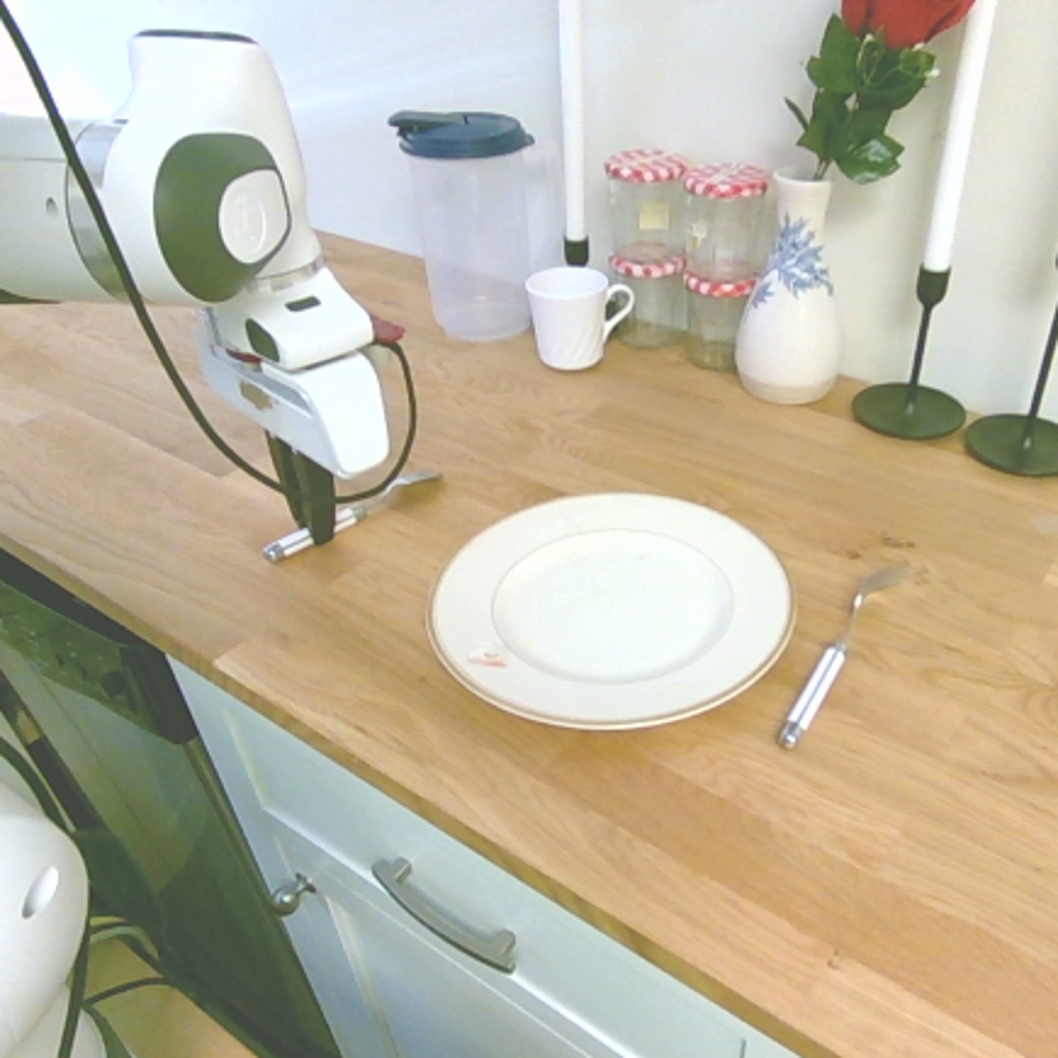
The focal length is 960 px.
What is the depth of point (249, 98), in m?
0.542
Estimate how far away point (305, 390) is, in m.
0.599
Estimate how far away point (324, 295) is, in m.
0.617
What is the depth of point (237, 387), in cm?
69.5
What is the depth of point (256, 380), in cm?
66.5
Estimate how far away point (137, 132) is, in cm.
48.4
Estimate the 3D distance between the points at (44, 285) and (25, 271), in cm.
1.1
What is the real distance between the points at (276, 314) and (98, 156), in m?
0.132
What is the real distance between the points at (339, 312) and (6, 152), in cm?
18.4
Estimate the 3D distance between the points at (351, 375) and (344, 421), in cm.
3.0
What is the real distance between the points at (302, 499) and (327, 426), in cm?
13.1
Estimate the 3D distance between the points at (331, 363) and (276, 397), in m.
0.071
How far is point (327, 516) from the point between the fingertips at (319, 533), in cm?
2.6
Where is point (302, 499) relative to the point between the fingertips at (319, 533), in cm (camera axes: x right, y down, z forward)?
0.0, -2.4, -3.6
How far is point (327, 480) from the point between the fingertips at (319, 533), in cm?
5.9
